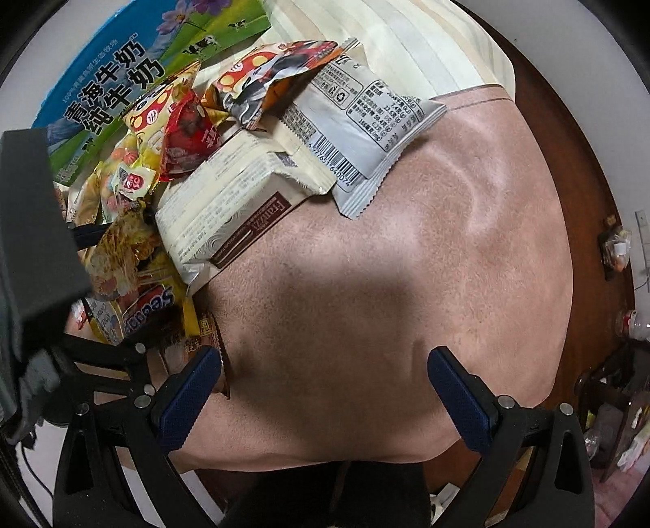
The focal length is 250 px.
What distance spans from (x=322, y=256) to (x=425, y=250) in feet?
0.166

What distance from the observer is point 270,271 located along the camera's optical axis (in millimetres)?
128

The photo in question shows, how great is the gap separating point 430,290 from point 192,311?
5.21 inches

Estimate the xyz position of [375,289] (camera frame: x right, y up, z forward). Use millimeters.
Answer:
(25, -7, 120)

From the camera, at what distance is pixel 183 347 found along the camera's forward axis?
0.141m

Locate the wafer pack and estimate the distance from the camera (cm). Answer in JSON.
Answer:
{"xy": [228, 203], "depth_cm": 10.4}

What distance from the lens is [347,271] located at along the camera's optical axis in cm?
12.2

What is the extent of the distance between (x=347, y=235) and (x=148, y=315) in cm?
12.4

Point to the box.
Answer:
(122,69)

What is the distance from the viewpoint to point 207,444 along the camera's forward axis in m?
0.147

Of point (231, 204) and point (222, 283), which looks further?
point (222, 283)

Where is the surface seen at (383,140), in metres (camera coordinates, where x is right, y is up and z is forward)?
(0.026, 0.058, 0.096)

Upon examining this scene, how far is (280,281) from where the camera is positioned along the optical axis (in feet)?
0.419

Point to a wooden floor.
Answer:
[585,171]

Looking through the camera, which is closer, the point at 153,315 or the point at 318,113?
the point at 318,113

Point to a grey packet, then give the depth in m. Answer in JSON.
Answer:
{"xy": [362, 122], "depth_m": 0.096}

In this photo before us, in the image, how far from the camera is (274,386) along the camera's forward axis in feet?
0.424

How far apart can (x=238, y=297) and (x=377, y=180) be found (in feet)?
0.307

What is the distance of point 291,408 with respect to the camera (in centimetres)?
12.8

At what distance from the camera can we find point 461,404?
72 mm

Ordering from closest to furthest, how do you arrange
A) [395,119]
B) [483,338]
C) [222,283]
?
[395,119] < [483,338] < [222,283]

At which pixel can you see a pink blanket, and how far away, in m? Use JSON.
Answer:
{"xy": [386, 260], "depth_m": 0.118}
